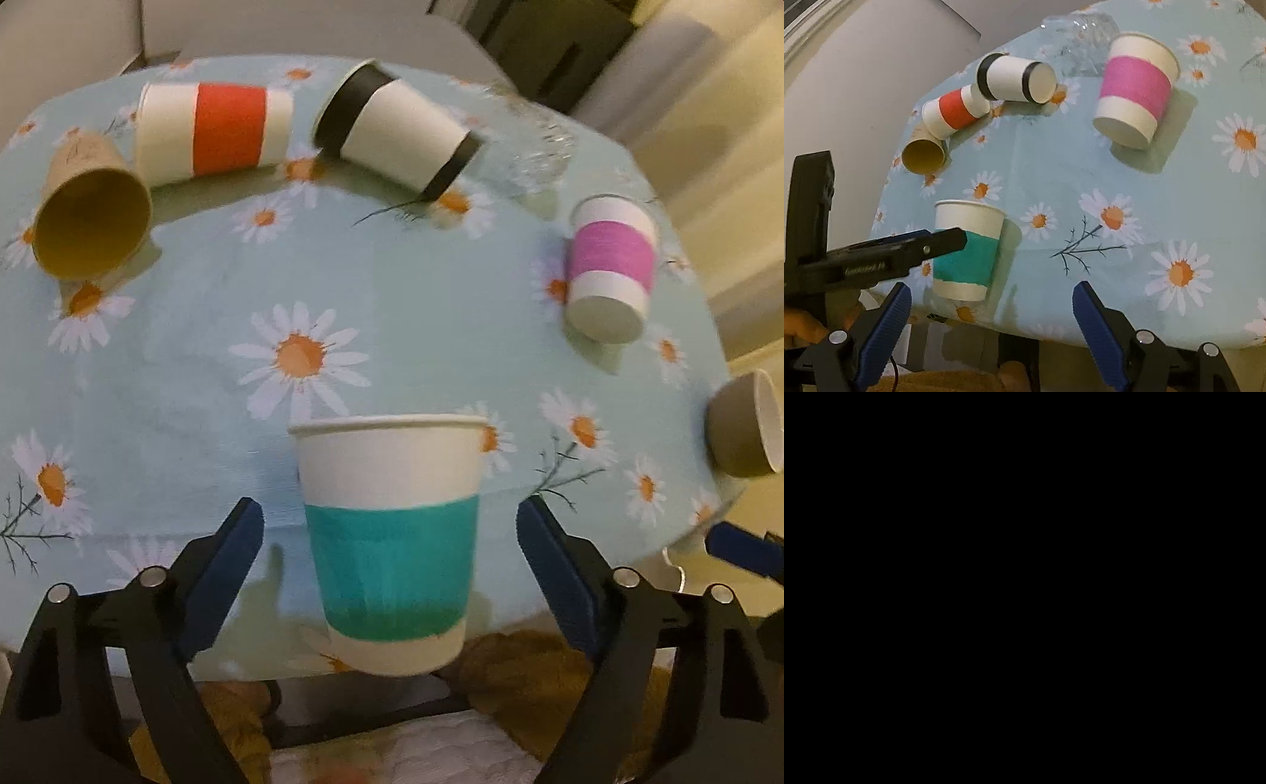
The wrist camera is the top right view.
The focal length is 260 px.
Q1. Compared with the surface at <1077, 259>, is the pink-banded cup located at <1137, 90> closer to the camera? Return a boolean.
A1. true

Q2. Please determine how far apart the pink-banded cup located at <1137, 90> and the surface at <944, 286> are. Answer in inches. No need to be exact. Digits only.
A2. 10

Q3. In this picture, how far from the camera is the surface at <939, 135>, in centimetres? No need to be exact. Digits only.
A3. 39

